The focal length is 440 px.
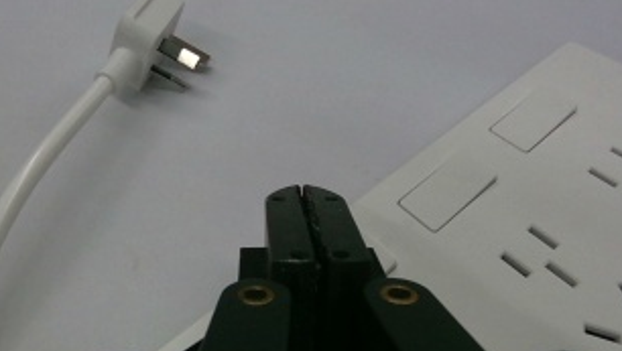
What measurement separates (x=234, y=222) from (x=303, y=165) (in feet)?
0.116

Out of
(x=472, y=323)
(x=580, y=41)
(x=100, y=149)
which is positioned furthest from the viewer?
(x=580, y=41)

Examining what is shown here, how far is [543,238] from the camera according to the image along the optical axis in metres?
0.125

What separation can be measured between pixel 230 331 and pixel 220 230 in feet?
0.299

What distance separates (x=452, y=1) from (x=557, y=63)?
86 millimetres

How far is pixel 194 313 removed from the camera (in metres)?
0.132

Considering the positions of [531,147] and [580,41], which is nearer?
[531,147]

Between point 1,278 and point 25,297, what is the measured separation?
0.013 meters

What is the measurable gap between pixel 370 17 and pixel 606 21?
11.0 centimetres

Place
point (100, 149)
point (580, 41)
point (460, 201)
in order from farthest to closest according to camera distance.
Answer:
1. point (580, 41)
2. point (100, 149)
3. point (460, 201)

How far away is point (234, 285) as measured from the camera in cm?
7.3

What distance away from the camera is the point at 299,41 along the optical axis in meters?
0.216

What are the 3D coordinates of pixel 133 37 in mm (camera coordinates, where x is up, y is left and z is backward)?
(54, 69, -167)

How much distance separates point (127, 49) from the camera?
6.68 inches

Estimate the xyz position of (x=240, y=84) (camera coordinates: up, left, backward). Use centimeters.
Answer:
(4.1, 3.2, -19.7)

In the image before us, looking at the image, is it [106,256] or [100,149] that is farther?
[100,149]

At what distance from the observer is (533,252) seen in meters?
0.122

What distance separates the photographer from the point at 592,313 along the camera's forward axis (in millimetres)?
112

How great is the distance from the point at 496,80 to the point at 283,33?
0.100m

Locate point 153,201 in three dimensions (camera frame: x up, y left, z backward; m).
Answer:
(-0.010, 0.058, -0.157)

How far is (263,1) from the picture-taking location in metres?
0.238

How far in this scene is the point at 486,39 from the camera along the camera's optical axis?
0.718 ft

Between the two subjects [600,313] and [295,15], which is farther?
[295,15]
